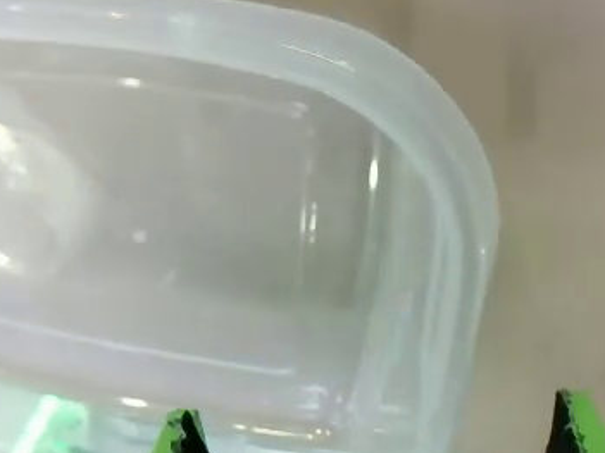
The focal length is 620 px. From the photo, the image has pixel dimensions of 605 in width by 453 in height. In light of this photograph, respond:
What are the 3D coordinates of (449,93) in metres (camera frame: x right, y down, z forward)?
(0.042, -0.039, 0.176)

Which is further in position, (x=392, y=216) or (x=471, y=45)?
(x=392, y=216)

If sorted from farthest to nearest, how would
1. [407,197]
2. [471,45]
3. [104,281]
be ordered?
1. [104,281]
2. [407,197]
3. [471,45]

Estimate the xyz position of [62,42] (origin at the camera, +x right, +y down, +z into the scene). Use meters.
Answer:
(-0.078, -0.060, 0.188)

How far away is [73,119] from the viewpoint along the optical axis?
0.679ft

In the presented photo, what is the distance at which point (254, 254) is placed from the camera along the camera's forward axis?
8.57 inches

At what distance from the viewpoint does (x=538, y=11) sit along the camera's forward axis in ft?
0.52

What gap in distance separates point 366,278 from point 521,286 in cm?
5.3

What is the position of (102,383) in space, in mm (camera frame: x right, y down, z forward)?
(-92, 69, 268)

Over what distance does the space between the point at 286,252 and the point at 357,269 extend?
25 millimetres

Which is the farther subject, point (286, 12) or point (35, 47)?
point (35, 47)

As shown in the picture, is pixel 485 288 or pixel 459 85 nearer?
pixel 459 85

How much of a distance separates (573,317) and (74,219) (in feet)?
0.61

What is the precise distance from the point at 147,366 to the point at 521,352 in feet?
0.50

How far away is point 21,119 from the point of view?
21.1 centimetres

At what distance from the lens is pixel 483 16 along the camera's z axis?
163 mm

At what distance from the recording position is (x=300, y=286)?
22.0 centimetres

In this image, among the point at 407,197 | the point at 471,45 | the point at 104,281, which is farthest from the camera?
the point at 104,281

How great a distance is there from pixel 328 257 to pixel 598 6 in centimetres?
11.8

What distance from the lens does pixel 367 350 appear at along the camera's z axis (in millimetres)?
227

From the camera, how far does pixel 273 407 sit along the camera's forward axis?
25.3 centimetres

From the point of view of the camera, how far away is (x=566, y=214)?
0.19m

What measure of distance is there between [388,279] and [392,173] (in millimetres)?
40
